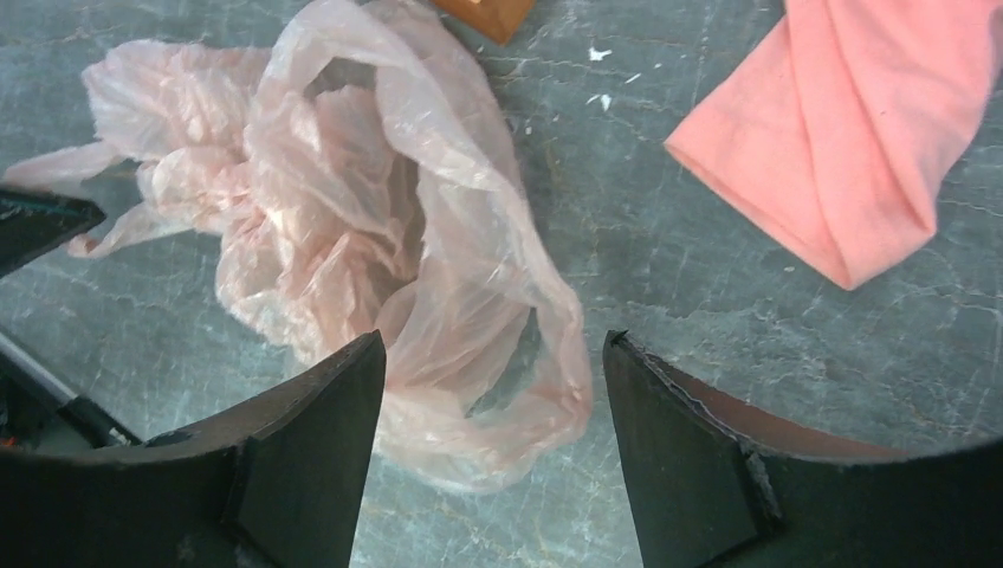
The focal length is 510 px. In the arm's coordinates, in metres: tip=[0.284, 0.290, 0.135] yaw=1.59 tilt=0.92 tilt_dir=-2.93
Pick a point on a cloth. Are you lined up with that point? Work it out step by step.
Cloth: at (827, 139)
Going straight down, the gripper lands at: (554, 318)
Offset right in the image ~ 0.128 m
Offset up in the image ~ 0.085 m
Image right, in the arm's axes = (cos(yaw), sin(yaw)) = (cos(1.59), sin(1.59)) = (-0.019, 1.000)
Image up, in the arm's axes = (-sin(yaw), cos(yaw)) = (-1.000, -0.019)
Move = offset right * image right + offset up * image up = 0.128 * (-0.019, 1.000) + 0.085 * (-1.000, -0.019) = (-0.087, 0.126) m
Goal = tip + move = (0.284, 0.290) + (-0.087, 0.126) = (0.197, 0.416) m
Distance to move = sqrt((-0.087)**2 + 0.126**2) = 0.153 m
Lined up (within 0.02 m)? 0.153 >= 0.02, so no
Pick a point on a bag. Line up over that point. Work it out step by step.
Bag: at (318, 147)
Going straight down, the gripper lands at: (554, 318)
Offset right in the image ~ -0.076 m
Offset up in the image ~ 0.069 m
Image right, in the arm's axes = (cos(yaw), sin(yaw)) = (cos(1.59), sin(1.59)) = (-0.019, 1.000)
Image up, in the arm's axes = (-sin(yaw), cos(yaw)) = (-1.000, -0.019)
Move = offset right * image right + offset up * image up = -0.076 * (-0.019, 1.000) + 0.069 * (-1.000, -0.019) = (-0.068, -0.077) m
Goal = tip + move = (0.284, 0.290) + (-0.068, -0.077) = (0.216, 0.213) m
Distance to move = sqrt((-0.068)**2 + (-0.077)**2) = 0.103 m
Lined up before moving (within 0.02 m)? 0.103 >= 0.02, so no
